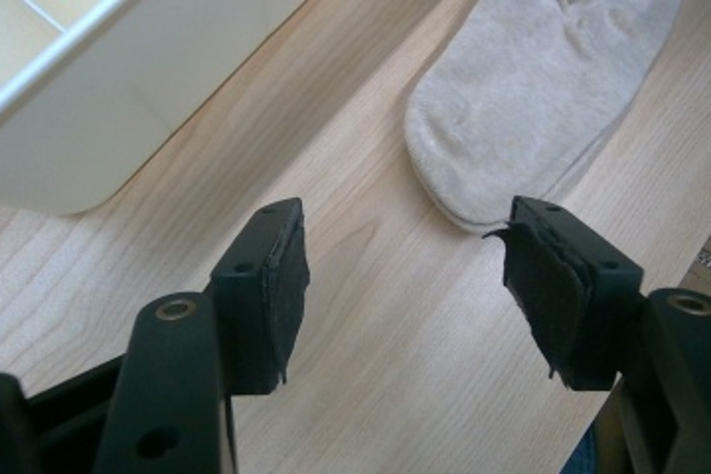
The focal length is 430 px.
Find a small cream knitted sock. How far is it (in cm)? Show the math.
Position in the image: (526, 89)
Endpoints: (458, 32), (605, 139)
Apparent size = √((605 - 458)² + (139 - 32)²) = 182 px
Actual size ≈ 8.0 cm
Depth = focal length · actual size / apparent size = 430 · 8.0 / 182 = 18.9 cm
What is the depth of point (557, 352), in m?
0.085
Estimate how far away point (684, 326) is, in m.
0.065
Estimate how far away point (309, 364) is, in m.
0.171
